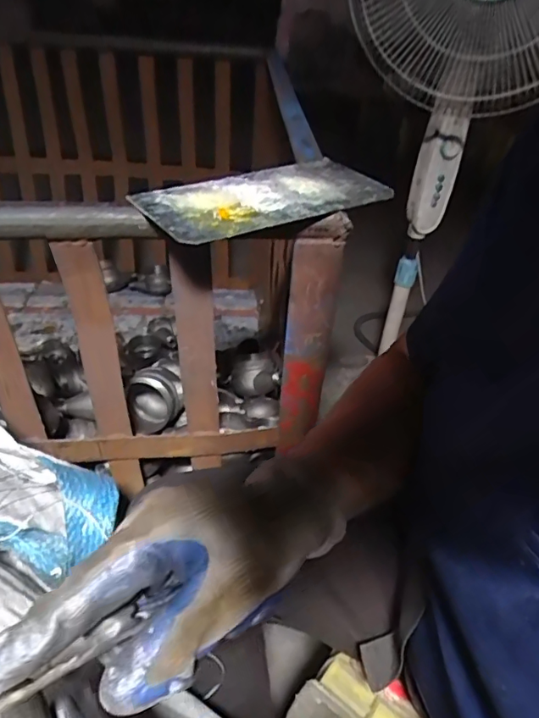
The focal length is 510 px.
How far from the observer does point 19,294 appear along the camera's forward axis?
151.4 cm

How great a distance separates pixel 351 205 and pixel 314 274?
0.07m

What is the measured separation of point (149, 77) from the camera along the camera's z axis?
1.31 meters

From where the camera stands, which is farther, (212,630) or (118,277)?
(118,277)

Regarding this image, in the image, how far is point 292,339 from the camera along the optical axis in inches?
21.86

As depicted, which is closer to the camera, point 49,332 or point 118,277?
point 49,332

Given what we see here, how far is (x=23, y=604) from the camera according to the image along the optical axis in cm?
47.6

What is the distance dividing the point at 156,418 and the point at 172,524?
20.47 inches

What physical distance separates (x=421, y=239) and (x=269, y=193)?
0.68 m

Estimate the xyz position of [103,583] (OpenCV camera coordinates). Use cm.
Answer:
(-6.6, 9.0, 20.4)

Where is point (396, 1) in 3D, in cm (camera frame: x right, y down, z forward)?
(18.5, -52.4, 74.5)

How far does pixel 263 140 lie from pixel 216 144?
0.577 ft

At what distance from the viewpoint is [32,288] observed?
1.55m

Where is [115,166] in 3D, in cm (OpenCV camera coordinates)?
(-41.9, -52.5, 138.6)

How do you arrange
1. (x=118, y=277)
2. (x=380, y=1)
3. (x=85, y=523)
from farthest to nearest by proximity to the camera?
(x=118, y=277) > (x=380, y=1) > (x=85, y=523)

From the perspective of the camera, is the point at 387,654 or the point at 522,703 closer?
the point at 522,703

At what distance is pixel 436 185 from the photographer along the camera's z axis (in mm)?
970

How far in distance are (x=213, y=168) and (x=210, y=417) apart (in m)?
1.05

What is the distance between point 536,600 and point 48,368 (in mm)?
991

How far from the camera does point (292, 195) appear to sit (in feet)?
1.58

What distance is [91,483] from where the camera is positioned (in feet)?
1.73

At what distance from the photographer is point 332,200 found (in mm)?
476

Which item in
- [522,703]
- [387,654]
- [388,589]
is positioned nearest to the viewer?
[522,703]
